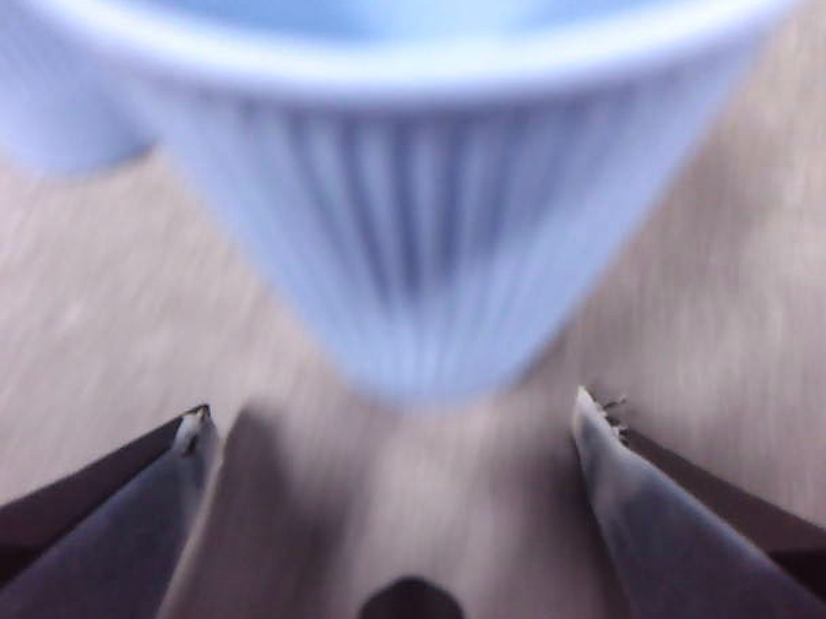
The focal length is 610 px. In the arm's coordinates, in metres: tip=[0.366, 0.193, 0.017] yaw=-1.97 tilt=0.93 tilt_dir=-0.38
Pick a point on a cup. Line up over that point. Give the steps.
Cup: pixel (419, 254)
Spot straight below the gripper: (401, 424)
Gap right in the picture ≈ 0.003 m
Gap up in the picture ≈ -0.007 m (as if seen from straight overhead; perspective puts the point's pixel above the landing spot)
Picture right, in the arm's axes = (cos(yaw), sin(yaw)) = (cos(-1.97), sin(-1.97)) = (-0.389, -0.921)
Picture up, in the arm's axes = (-sin(yaw), cos(yaw)) = (0.921, -0.389)
Move = gap right × picture right + gap up × picture up = 0.003 × (-0.389, -0.921) + (-0.007) × (0.921, -0.389) = (-0.008, 0.000) m
Goal = tip + move = (0.366, 0.193) + (-0.008, 0.000) = (0.358, 0.193) m
Distance to move = √((-0.008)² + 0.000²) = 0.008 m
Lined up before moving (within 0.02 m)? 0.008 < 0.02, so yes
